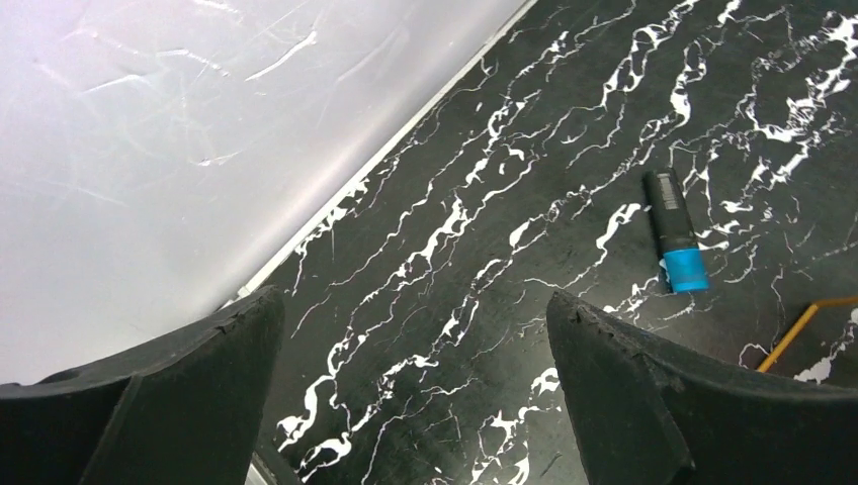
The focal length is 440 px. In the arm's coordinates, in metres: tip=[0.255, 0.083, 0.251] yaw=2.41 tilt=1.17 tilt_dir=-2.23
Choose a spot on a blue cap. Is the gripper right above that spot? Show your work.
Blue cap: pixel (683, 260)
Spot straight below the gripper: (461, 345)
Error right in the image ≈ 0.178 m
Error up in the image ≈ 0.063 m
Image right, in the arm's axes = (cos(yaw), sin(yaw)) = (cos(2.41), sin(2.41)) = (-0.744, 0.668)
Image up, in the arm's axes = (-sin(yaw), cos(yaw)) = (-0.668, -0.744)
Move = error right * image right + error up * image up = 0.178 * (-0.744, 0.668) + 0.063 * (-0.668, -0.744) = (-0.175, 0.072) m
New position = tip + move = (0.255, 0.083) + (-0.175, 0.072) = (0.080, 0.155) m
Distance to move = sqrt((-0.175)^2 + 0.072^2) = 0.189 m
Lined up (within 0.02 m)? 0.189 >= 0.02, so no
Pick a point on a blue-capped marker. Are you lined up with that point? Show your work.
Blue-capped marker: pixel (669, 212)
Spot straight below the gripper: (461, 345)
Error right in the image ≈ 0.173 m
Error up in the image ≈ 0.103 m
Image right, in the arm's axes = (cos(yaw), sin(yaw)) = (cos(2.41), sin(2.41)) = (-0.744, 0.668)
Image up, in the arm's axes = (-sin(yaw), cos(yaw)) = (-0.668, -0.744)
Move = error right * image right + error up * image up = 0.173 * (-0.744, 0.668) + 0.103 * (-0.668, -0.744) = (-0.198, 0.039) m
New position = tip + move = (0.255, 0.083) + (-0.198, 0.039) = (0.057, 0.122) m
Distance to move = sqrt((-0.198)^2 + 0.039^2) = 0.202 m
Lined up (within 0.02 m)? 0.202 >= 0.02, so no
